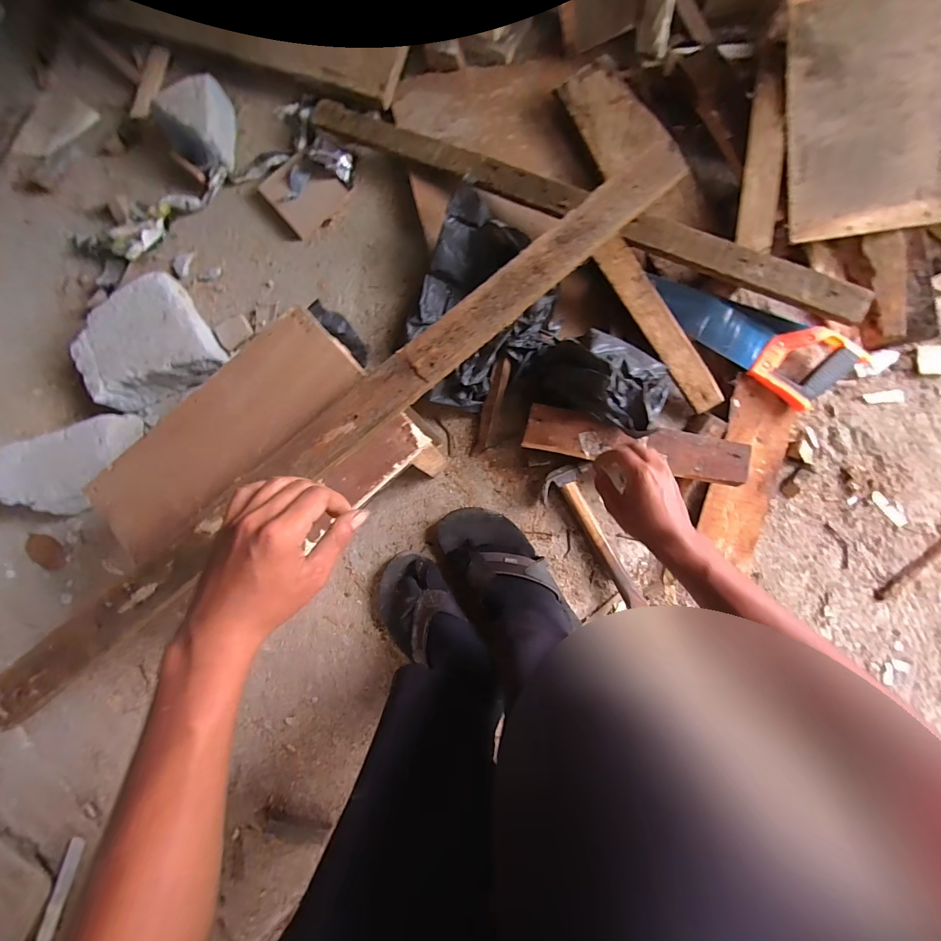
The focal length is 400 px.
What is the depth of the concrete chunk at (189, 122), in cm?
71.2
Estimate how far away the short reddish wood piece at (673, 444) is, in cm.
57.0
